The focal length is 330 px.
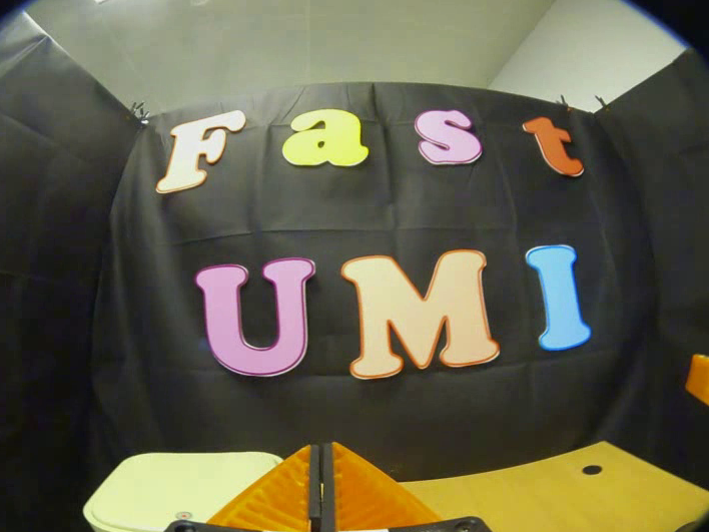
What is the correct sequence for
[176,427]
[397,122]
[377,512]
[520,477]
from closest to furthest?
[377,512] → [520,477] → [176,427] → [397,122]

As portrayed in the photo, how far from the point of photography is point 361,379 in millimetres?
656

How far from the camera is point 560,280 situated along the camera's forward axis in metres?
0.70

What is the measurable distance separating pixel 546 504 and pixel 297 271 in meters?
0.80

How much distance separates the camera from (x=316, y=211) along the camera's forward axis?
2.536 ft

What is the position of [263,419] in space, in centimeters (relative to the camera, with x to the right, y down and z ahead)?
(-20.4, 39.7, 63.4)

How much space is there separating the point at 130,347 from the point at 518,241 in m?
1.07

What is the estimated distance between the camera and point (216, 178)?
81.5 centimetres

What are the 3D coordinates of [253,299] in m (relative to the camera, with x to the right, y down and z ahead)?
(-0.232, 0.084, 0.707)

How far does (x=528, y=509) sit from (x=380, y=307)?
60.3 cm

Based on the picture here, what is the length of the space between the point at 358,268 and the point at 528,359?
0.48 metres

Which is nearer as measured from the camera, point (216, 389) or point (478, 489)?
point (478, 489)

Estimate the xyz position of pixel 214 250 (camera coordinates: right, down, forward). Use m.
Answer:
(-0.346, -0.049, 0.745)

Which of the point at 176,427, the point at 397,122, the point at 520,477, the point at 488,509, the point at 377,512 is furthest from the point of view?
the point at 397,122

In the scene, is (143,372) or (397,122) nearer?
(143,372)

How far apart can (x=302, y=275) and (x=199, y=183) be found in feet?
1.47

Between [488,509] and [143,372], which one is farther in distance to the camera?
[143,372]

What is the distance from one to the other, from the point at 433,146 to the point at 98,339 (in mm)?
1119

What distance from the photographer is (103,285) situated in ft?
2.33

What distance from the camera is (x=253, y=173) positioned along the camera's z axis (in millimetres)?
813

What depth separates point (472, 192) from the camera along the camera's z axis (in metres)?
0.78

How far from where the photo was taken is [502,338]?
2.219 ft

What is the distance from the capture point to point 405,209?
2.548ft
